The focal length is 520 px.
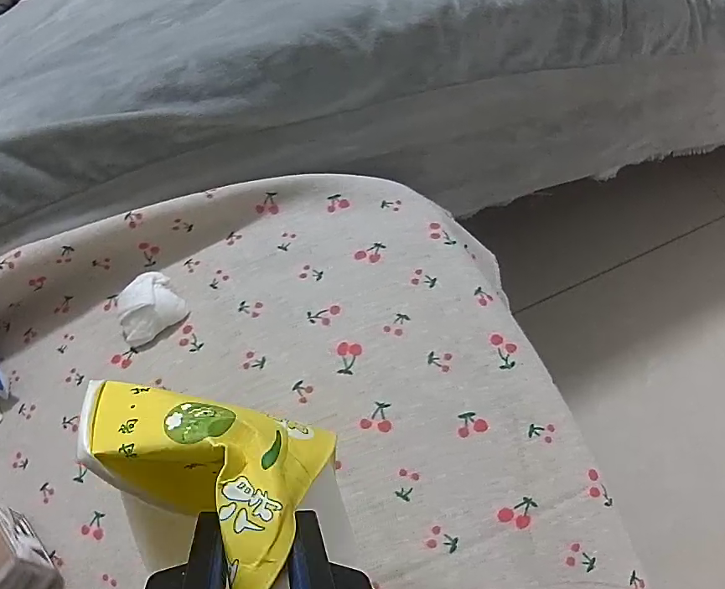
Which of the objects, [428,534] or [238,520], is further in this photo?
[428,534]

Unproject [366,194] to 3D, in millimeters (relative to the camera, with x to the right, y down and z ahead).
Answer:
(4, -62, 316)

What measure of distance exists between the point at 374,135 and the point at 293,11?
0.345 ft

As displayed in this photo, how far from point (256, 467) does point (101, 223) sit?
0.239 meters

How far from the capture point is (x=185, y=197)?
11.81 inches

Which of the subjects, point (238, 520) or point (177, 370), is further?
point (177, 370)

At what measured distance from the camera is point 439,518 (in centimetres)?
20.2

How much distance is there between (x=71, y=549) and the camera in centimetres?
20.5

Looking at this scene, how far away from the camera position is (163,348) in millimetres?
271

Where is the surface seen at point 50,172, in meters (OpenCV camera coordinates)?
(-0.187, -0.086, 0.276)

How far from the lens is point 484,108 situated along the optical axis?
38.0 cm

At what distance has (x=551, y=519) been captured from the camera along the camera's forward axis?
196 millimetres

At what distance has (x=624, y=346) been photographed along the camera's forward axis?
59.3cm

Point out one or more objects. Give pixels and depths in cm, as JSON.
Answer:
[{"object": "grey bed", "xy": [339, 43], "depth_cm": 31.0}, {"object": "crumpled yellow packet", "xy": [189, 445], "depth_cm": 10.3}]

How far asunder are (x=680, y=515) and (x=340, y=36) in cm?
56.3

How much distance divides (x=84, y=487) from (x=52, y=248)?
14.7cm

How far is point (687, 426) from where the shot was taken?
52.4cm

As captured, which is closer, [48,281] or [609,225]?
[48,281]
